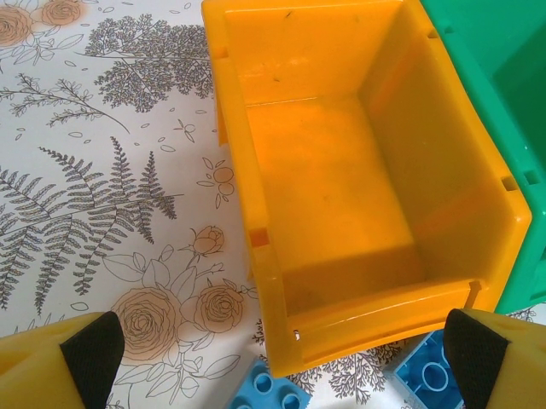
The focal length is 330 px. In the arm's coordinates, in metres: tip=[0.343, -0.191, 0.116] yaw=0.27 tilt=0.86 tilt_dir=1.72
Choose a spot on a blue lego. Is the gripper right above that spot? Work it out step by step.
Blue lego: pixel (262, 391)
Where the gripper would land: (267, 332)
Offset right in the image ≈ 0.001 m
Offset up in the image ≈ -0.025 m
Image right, in the arm's axes = (cos(yaw), sin(yaw)) = (cos(0.27), sin(0.27)) = (0.964, 0.267)
Image up, in the arm's axes = (-sin(yaw), cos(yaw)) = (-0.267, 0.964)
Move = offset right × image right + offset up × image up = 0.001 × (0.964, 0.267) + (-0.025) × (-0.267, 0.964) = (0.008, -0.024) m
Goal = tip + move = (0.343, -0.191) + (0.008, -0.024) = (0.351, -0.215) m
Distance to move = √(0.008² + (-0.024)²) = 0.025 m
Lined up (within 0.02 m)? 0.025 ≥ 0.02, so no
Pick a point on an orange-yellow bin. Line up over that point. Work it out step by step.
Orange-yellow bin: pixel (387, 216)
Where the gripper would land: (267, 332)
Offset right in the image ≈ 0.083 m
Offset up in the image ≈ 0.072 m
Image right, in the arm's axes = (cos(yaw), sin(yaw)) = (cos(0.27), sin(0.27)) = (0.964, 0.267)
Image up, in the arm's axes = (-sin(yaw), cos(yaw)) = (-0.267, 0.964)
Move = offset right × image right + offset up × image up = 0.083 × (0.964, 0.267) + 0.072 × (-0.267, 0.964) = (0.061, 0.092) m
Goal = tip + move = (0.343, -0.191) + (0.061, 0.092) = (0.404, -0.099) m
Distance to move = √(0.061² + 0.092²) = 0.110 m
Lined up to begin with (within 0.02 m)? 0.110 ≥ 0.02, so no
